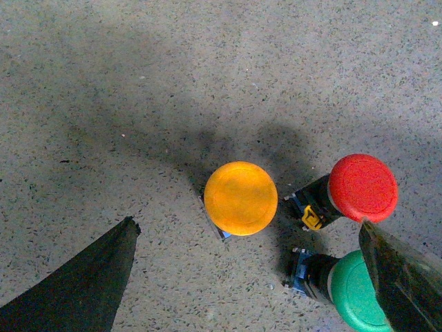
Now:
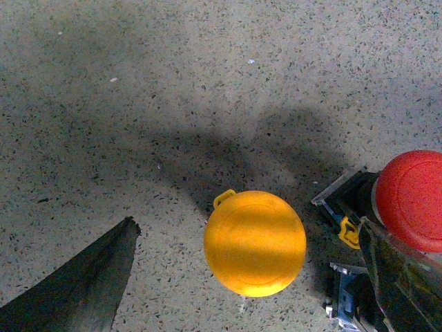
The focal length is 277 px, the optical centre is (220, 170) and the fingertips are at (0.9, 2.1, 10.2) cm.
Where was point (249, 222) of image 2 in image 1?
[239, 181]
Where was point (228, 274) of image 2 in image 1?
[220, 214]
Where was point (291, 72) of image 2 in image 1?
[282, 97]
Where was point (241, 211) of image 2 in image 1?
[235, 173]
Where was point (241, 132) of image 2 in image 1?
[237, 136]
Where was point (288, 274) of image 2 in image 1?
[260, 221]
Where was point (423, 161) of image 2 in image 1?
[361, 160]
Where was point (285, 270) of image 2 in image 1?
[260, 217]
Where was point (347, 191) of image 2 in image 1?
[312, 185]
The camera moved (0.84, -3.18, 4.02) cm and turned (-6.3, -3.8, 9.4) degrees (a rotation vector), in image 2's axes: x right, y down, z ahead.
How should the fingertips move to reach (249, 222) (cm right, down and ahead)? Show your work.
Match in image 1: (239, 181)
Lens distortion: small
With the camera's turn undone = (239, 181) rotated by (6.3, 3.8, -9.4) degrees = (257, 146)
Parallax in y = 146 - 222 = -76 px
Pixels from centre = 146 - 170 = -24 px
Depth = (focal length * move down - pixels from centre * move ahead) / parallax = (277 * (-3.18) - (-24) * 4.02) / (-76) = (-880.86 - (-96.48)) / (-76) = -784.38 / (-76) = 10.3 cm
Right of the camera = (x - centre x) * depth / focal length = (249 - 220) * 10.3 / 277 = 1.1 cm
Down from the camera = (y - centre y) * depth / focal length = (222 - 170) * 10.3 / 277 = 1.9 cm
Offset = (right, down, depth) - fingertips = (1.1, 1.9, 10.3) - (0.9, 2.1, 10.2) = (0.2, -0.2, 0.1) cm
Between the fingers? yes
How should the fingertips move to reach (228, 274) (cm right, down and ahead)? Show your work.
Match in image 1: (220, 214)
Lens distortion: small
With the camera's turn undone = (220, 214) rotated by (6.3, 3.8, -9.4) degrees = (243, 181)
Parallax in y = 181 - 274 = -93 px
Pixels from centre = 181 - 170 = 11 px
Depth = (focal length * move down - pixels from centre * move ahead) / parallax = (277 * (-3.18) - 11 * 4.02) / (-93) = (-880.86 - 44.22) / (-93) = -925.08 / (-93) = 9.9 cm
Right of the camera = (x - centre x) * depth / focal length = (228 - 220) * 9.9 / 277 = 0.3 cm
Down from the camera = (y - centre y) * depth / focal length = (274 - 170) * 9.9 / 277 = 3.7 cm
Offset = (right, down, depth) - fingertips = (0.3, 3.7, 9.9) - (0.9, 2.1, 10.2) = (-0.6, 1.6, -0.3) cm
Between the fingers? maybe
